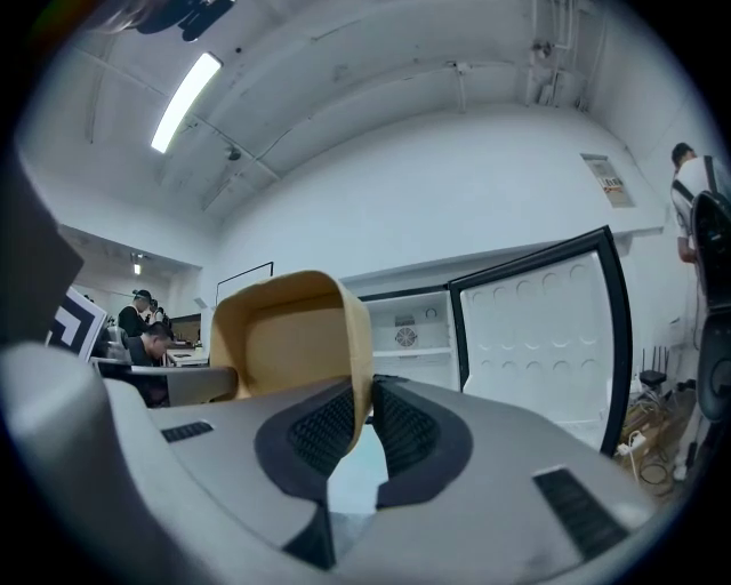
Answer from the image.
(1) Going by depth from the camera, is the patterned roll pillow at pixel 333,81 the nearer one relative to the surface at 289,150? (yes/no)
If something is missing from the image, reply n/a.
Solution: n/a
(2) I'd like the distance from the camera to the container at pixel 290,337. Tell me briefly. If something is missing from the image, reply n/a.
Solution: 14.7 centimetres or so.
